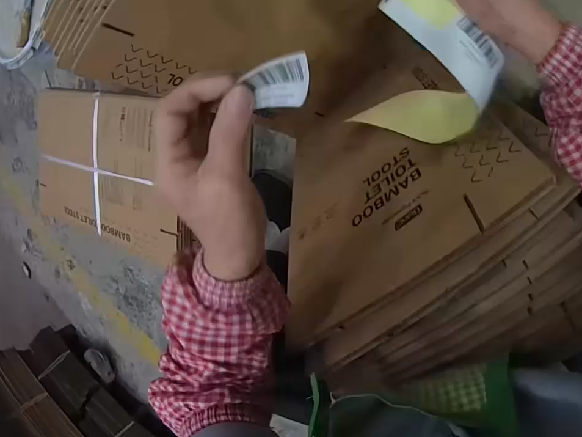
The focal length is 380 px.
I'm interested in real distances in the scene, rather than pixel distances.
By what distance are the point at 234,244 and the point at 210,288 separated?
0.05 metres

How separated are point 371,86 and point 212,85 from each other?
1.903 ft

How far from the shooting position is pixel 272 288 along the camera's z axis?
31.2cm

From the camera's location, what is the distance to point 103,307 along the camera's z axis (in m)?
1.26

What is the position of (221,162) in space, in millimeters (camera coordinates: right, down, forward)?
(-42, -32, 219)

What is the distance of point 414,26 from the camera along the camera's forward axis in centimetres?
25.6

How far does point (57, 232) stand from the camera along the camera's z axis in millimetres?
1260

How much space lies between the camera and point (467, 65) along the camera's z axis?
0.24 m

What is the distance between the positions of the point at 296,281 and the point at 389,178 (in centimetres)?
17.0

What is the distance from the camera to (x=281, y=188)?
2.697ft

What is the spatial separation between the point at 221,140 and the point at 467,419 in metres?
0.25

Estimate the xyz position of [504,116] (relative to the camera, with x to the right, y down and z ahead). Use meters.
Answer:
(0.225, -0.104, 0.340)

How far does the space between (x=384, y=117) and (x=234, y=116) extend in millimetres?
267

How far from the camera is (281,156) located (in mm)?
817

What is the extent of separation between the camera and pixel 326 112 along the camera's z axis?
752mm

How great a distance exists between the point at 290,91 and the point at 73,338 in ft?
5.30

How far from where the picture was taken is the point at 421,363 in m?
0.34

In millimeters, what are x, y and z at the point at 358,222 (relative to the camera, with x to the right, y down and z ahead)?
(77, 5, 431)
